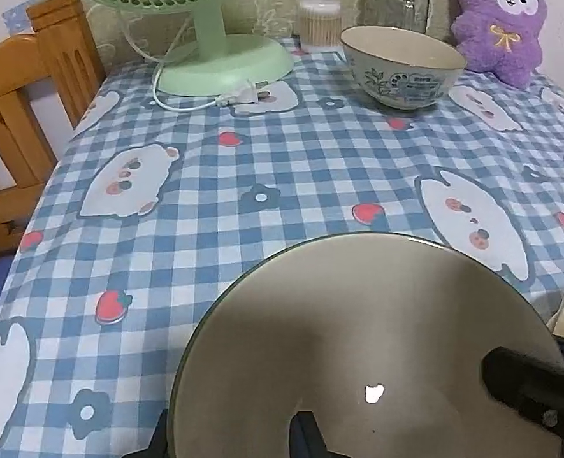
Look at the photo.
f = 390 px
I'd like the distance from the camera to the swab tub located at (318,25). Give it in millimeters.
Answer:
464 millimeters, roughly.
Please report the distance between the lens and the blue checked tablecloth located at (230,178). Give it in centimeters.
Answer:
30.2 centimeters, roughly.
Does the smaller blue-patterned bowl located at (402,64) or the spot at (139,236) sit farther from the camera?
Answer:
The smaller blue-patterned bowl located at (402,64) is further away.
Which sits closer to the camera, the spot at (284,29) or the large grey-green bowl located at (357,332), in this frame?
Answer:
The large grey-green bowl located at (357,332), by the look of it.
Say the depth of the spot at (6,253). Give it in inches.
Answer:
Somewhere near 28.5 inches.
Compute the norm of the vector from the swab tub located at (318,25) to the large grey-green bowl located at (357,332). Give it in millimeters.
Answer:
Approximately 448 millimeters.
